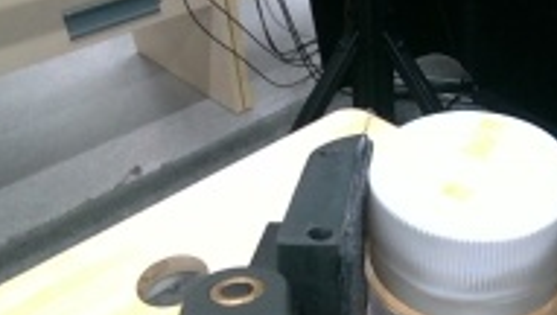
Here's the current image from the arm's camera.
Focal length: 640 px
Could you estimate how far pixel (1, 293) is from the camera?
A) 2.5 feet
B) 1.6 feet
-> B) 1.6 feet
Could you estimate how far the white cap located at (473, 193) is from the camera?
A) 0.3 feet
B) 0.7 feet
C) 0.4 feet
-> A) 0.3 feet
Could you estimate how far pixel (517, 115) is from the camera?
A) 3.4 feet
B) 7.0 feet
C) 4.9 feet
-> C) 4.9 feet
